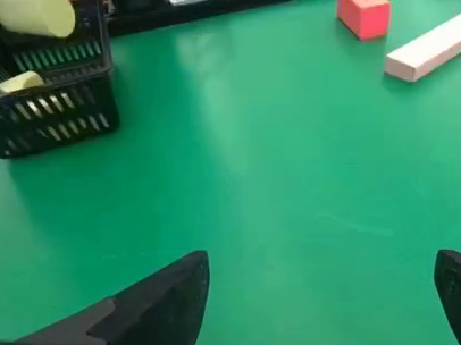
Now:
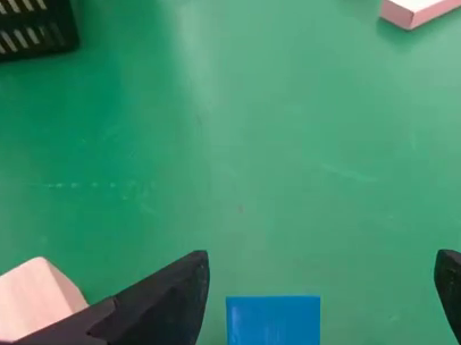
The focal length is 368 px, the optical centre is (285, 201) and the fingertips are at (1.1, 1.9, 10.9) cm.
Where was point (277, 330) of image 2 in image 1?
out of view
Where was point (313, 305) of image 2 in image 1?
out of view
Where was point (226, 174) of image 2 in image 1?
[256, 236]
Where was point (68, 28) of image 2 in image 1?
[110, 113]
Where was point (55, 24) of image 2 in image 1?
[100, 111]
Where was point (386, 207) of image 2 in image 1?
[402, 258]
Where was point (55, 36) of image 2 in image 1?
[100, 121]
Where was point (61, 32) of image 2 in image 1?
[105, 116]
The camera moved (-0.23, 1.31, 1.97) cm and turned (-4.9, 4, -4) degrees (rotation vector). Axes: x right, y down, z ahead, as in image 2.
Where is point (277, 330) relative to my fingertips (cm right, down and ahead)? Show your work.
Same point in image 1: out of view, so can't triangulate
Depth by eye ≈ 10.7 cm
Right of the camera = (x − centre x) × depth ÷ focal length = (277 − 285) × 10.7 ÷ 368 = -0.2 cm
Down from the camera = (y − centre y) × depth ÷ focal length = (330 − 201) × 10.7 ÷ 368 = 3.8 cm
From the fingertips = (right, down, depth) − fingertips = (-0.2, 3.8, 10.7) − (1.1, 1.9, 10.9) = (-1.3, 1.9, -0.2) cm
Between the fingers? maybe
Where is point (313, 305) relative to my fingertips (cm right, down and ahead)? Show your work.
Same point in image 1: out of view, so can't triangulate
Depth by eye ≈ 11.0 cm
Right of the camera = (x − centre x) × depth ÷ focal length = (313 − 285) × 11.0 ÷ 368 = 0.8 cm
Down from the camera = (y − centre y) × depth ÷ focal length = (305 − 201) × 11.0 ÷ 368 = 3.1 cm
From the fingertips = (right, down, depth) − fingertips = (0.8, 3.1, 11.0) − (1.1, 1.9, 10.9) = (-0.3, 1.2, 0.1) cm
Between the fingers? maybe
